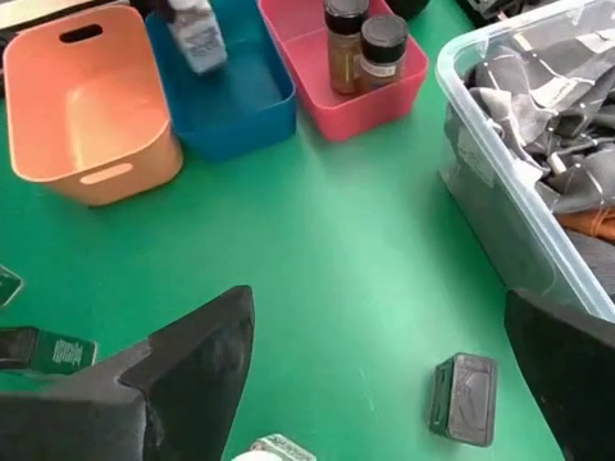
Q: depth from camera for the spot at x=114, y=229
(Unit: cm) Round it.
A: 46 centimetres
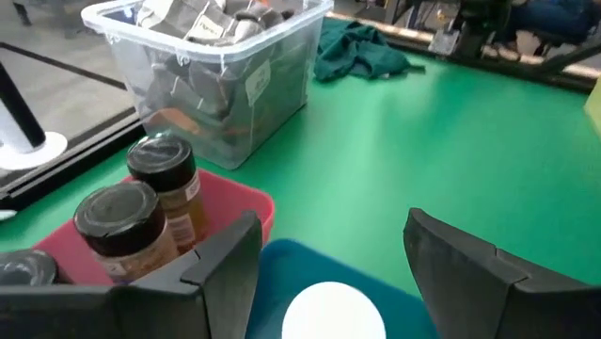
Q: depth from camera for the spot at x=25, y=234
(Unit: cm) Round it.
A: 28 centimetres
